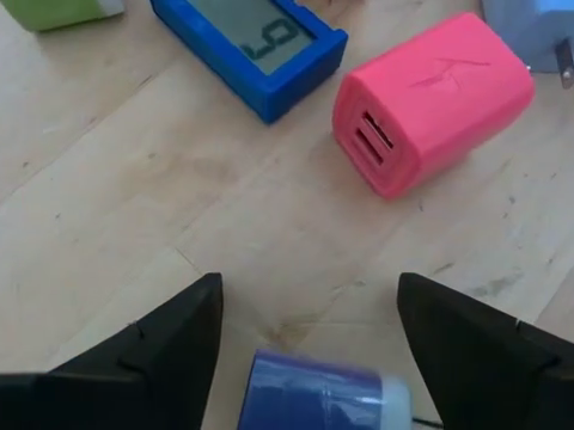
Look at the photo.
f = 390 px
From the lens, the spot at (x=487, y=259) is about 11.5 cm away.
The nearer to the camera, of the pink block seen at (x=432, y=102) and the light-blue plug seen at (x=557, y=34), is the pink block.
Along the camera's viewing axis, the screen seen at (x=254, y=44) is 11.6 cm out.
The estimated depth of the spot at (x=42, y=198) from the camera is 11.0 cm.
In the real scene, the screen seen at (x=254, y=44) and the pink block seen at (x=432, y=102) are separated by 5.5 cm, point to point.
